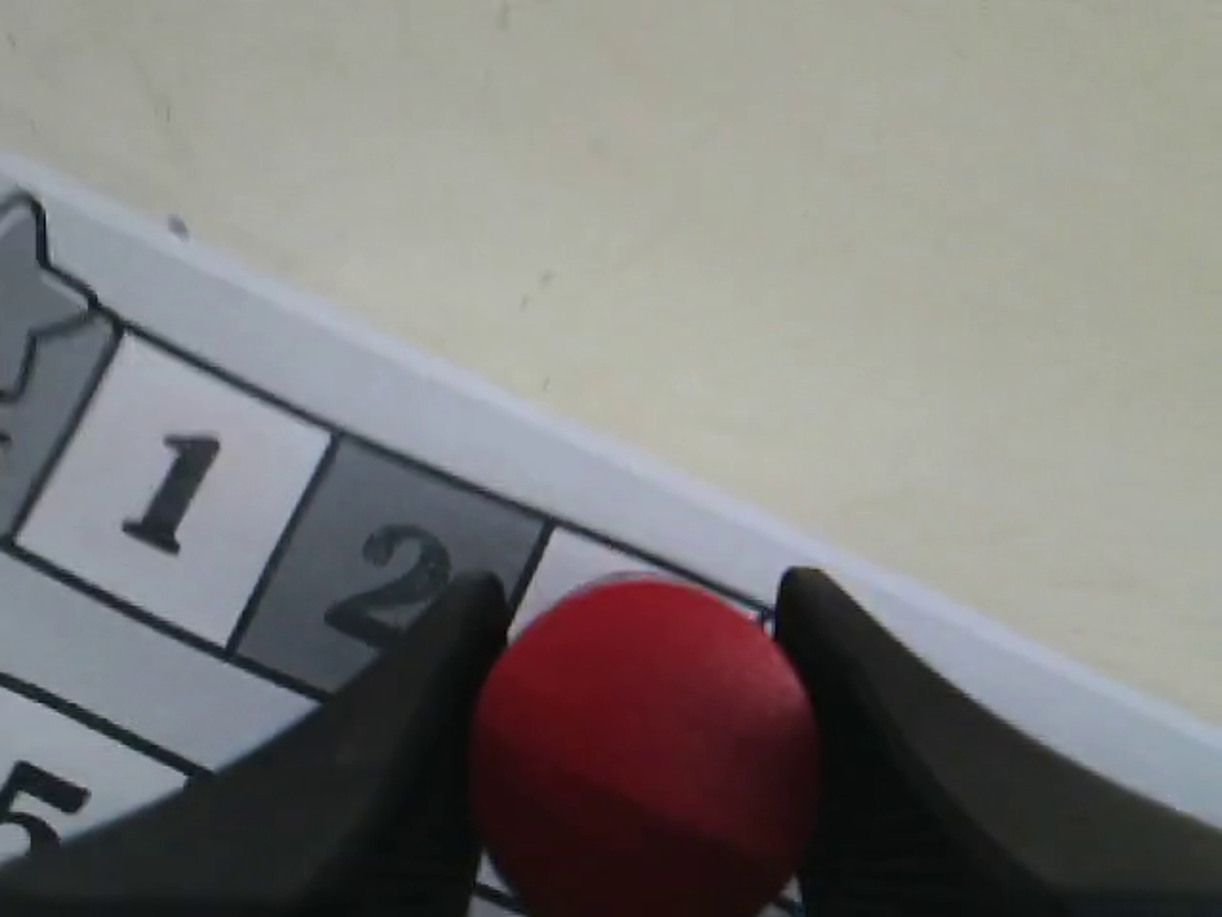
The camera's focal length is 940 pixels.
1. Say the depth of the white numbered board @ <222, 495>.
approx. 7.4 inches
